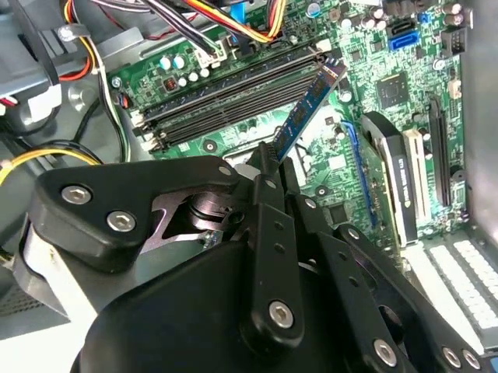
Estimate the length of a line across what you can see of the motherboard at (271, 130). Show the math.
Real size ≈ 25.5 cm
Opposite edges: (135, 130), (462, 130)
Apparent size = 462 - 135 = 327 px
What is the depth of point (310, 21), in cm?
20.6
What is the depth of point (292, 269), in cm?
8.0
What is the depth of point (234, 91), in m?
0.228
